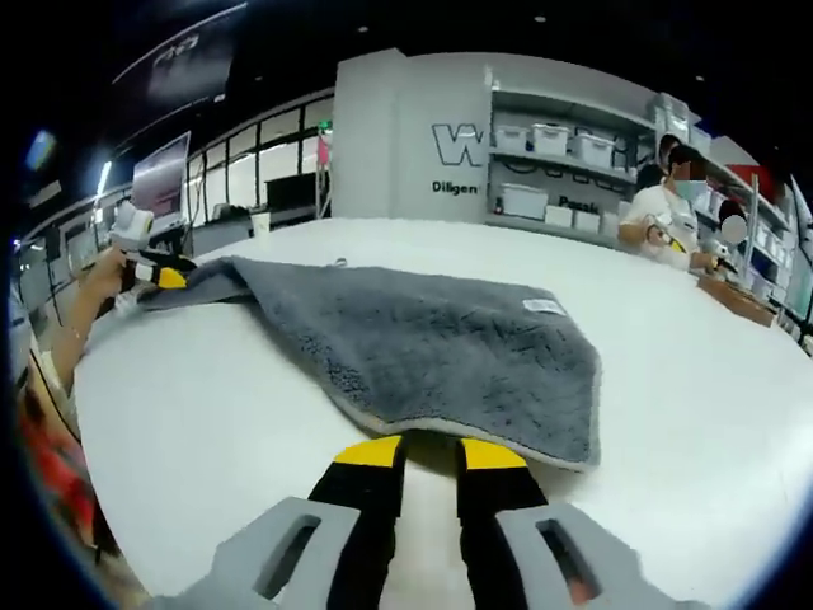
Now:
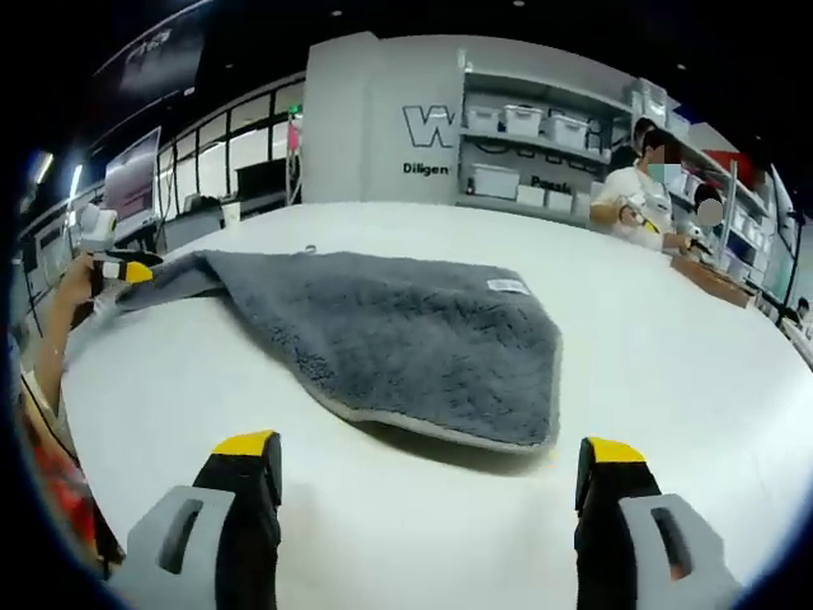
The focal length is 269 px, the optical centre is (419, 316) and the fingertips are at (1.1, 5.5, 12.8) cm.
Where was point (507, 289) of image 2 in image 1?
[543, 309]
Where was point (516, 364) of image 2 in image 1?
[555, 386]
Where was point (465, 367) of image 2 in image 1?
[504, 390]
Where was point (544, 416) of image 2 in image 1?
[584, 441]
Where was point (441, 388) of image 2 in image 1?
[480, 409]
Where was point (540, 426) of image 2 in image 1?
[580, 452]
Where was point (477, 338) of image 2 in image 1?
[515, 360]
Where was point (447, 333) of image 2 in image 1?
[486, 354]
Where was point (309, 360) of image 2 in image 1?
[342, 370]
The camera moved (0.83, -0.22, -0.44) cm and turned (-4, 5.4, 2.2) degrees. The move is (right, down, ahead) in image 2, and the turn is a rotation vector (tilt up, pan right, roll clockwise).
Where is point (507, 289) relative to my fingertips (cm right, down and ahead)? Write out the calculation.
Match in image 1: (543, 309)
Lens distortion: small
Corrected for the turn = (543, 309) rotated by (4, -5.4, -2.2) degrees = (513, 287)
Shift in x = 513 - 507 = 6 px, too small to triangulate
Estimated depth ≈ 31.2 cm
Right of the camera ≈ 10.6 cm
Down from the camera ≈ -3.4 cm
Offset = (right, down, depth) - fingertips = (10.6, -3.4, 31.2) - (1.1, 5.5, 12.8) = (9.5, -8.9, 18.4) cm
Would closing now pinch that exact spot? no
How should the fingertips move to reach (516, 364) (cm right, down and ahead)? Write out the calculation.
Match in image 1: (555, 386)
Lens distortion: too large to triangulate
Estimated depth ≈ 19.5 cm
Right of the camera ≈ 7.4 cm
Down from the camera ≈ 3.6 cm
Offset = (right, down, depth) - fingertips = (7.4, 3.6, 19.5) - (1.1, 5.5, 12.8) = (6.3, -1.9, 6.7) cm
Would closing now pinch that exact spot? no
